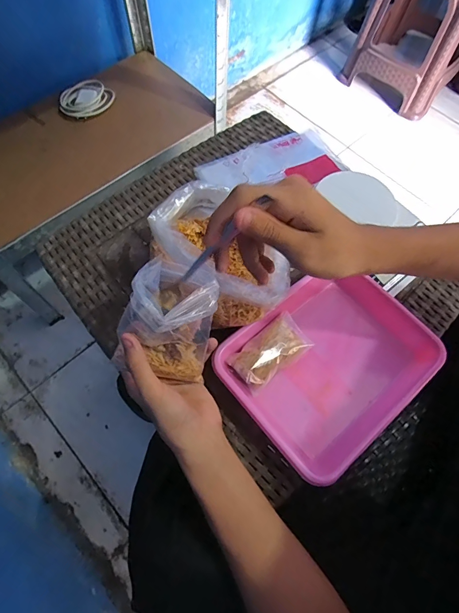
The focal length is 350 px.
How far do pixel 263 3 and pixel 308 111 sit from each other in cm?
34.3

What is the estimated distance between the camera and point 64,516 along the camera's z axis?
0.716 meters

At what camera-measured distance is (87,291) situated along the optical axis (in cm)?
44.9

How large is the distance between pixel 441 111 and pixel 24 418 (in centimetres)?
158.5

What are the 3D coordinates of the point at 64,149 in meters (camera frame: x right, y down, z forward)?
(-0.359, -0.340, 0.761)

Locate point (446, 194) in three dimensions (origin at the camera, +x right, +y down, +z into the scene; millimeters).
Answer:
(704, -365, 1138)

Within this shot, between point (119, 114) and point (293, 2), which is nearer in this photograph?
point (119, 114)

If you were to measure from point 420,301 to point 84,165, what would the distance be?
717 millimetres

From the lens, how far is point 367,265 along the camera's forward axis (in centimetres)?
27.1

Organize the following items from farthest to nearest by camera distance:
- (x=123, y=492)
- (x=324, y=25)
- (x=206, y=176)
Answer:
(x=324, y=25), (x=123, y=492), (x=206, y=176)

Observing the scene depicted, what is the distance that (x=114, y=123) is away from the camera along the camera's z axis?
2.534 ft

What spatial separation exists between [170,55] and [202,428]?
3.576 feet

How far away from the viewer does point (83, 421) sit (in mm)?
800

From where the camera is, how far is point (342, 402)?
407 millimetres

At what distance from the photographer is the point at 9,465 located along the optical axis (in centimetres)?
71.6

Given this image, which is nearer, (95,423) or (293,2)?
(95,423)

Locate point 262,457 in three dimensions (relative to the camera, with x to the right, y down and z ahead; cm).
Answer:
(3.6, 16.4, 38.2)

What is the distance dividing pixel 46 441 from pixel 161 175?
62.9cm

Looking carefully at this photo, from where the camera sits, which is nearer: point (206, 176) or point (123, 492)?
point (206, 176)

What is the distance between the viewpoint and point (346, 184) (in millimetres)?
497

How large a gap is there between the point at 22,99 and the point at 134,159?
324 mm

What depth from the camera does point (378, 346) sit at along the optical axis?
432 mm

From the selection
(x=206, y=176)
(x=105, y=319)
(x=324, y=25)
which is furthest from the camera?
(x=324, y=25)
